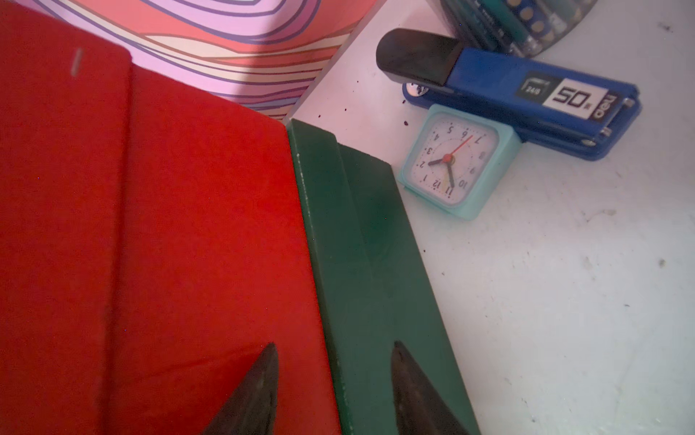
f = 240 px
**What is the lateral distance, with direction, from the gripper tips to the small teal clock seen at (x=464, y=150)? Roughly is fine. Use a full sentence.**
The sideways correction needed to align the end effector with the small teal clock seen at (x=464, y=150) is 8 cm right.

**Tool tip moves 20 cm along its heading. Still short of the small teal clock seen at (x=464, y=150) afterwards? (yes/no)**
no

